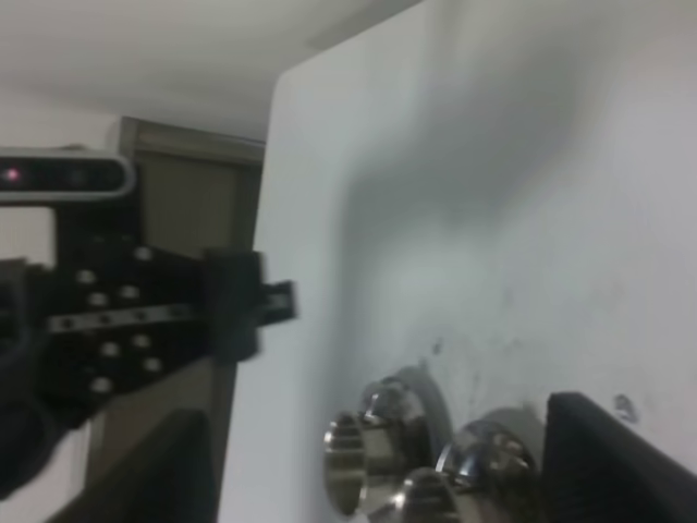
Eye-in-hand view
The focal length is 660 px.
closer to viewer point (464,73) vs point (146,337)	point (146,337)
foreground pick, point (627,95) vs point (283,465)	point (627,95)
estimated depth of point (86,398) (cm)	25.9
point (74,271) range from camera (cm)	25.1
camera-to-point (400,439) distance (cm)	36.4
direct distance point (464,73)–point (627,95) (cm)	12.9
